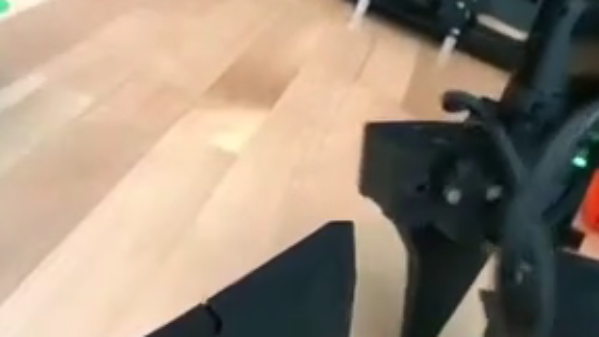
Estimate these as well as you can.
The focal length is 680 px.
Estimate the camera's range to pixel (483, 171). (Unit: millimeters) Approx. 281 mm
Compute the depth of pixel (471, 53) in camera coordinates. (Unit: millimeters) Approx. 761 mm
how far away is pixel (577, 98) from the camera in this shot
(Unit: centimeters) Approx. 28.2 cm
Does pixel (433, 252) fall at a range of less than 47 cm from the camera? Yes
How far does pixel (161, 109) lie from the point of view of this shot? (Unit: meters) Approx. 0.477 m
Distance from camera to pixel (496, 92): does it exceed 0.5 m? Yes
